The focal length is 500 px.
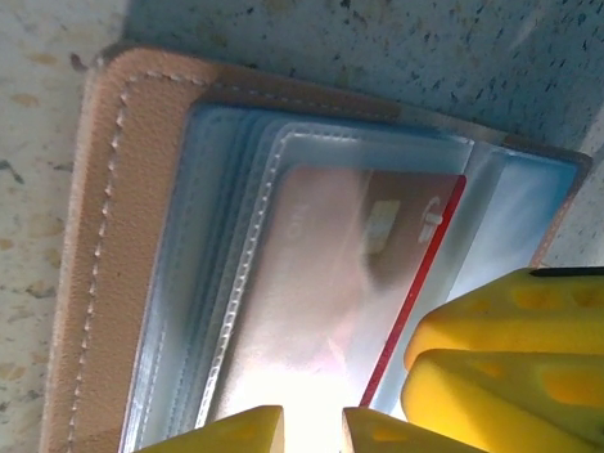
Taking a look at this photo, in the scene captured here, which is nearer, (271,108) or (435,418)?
(271,108)

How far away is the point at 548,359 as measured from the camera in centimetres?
9.2

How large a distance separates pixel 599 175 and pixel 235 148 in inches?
8.20

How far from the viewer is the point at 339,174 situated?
77mm

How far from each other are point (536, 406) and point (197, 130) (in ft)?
0.228

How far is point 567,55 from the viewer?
14.3cm

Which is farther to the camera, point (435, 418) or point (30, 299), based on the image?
point (435, 418)

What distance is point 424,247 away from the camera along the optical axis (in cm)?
10.9

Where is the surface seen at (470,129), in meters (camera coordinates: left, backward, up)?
(-0.038, -0.114, 0.022)

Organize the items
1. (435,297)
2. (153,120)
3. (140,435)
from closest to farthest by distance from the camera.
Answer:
(153,120), (140,435), (435,297)

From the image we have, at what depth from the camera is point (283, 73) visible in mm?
79

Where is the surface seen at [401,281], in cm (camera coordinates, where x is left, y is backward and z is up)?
(-2.2, -10.8, -1.2)

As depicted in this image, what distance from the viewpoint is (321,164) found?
0.241ft

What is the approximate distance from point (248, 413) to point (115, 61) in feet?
0.188

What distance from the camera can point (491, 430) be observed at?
86 mm

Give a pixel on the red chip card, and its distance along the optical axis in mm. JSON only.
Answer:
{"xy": [332, 276], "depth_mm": 89}

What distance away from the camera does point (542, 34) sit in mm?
128

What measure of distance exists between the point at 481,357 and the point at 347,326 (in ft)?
0.088
